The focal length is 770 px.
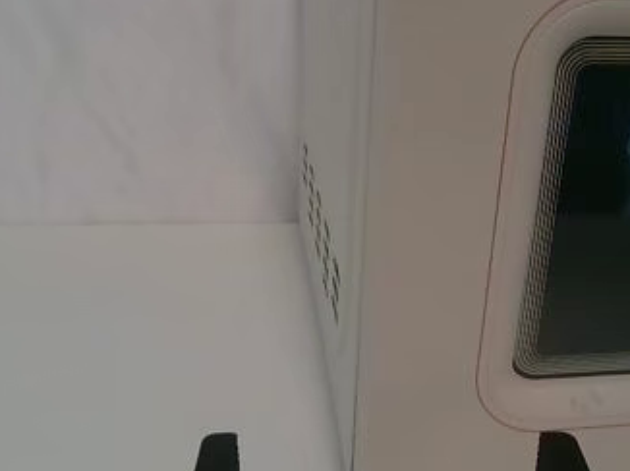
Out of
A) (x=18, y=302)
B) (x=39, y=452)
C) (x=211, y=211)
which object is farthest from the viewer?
(x=211, y=211)

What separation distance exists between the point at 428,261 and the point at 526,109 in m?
0.056

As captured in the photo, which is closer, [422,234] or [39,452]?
[422,234]

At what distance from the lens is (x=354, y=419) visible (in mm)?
279

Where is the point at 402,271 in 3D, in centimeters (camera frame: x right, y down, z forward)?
(2.8, 1.1, 24.3)

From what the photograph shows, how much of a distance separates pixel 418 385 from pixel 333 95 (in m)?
0.130

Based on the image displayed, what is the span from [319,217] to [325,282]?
0.136 feet

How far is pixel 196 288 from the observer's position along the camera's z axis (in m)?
0.479

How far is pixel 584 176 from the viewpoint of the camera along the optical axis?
0.243 metres

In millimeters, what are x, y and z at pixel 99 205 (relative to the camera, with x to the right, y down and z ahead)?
(-154, -22, 554)

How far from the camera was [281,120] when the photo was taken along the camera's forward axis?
0.539 metres

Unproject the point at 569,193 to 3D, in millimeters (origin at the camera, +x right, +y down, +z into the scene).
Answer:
(82, -13, 245)

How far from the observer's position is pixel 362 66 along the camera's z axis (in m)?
0.241

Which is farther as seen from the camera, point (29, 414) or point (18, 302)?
point (18, 302)

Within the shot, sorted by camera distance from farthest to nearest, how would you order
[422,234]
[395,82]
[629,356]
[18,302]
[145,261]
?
1. [145,261]
2. [18,302]
3. [629,356]
4. [422,234]
5. [395,82]

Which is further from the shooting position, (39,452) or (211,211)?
(211,211)

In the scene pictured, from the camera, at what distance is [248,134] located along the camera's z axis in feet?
1.778

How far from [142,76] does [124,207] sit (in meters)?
0.098

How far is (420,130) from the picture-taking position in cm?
22.3

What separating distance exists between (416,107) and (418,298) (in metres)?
0.064

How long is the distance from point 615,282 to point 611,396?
0.046 metres

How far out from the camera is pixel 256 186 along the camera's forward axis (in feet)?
1.838

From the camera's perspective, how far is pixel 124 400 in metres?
0.379
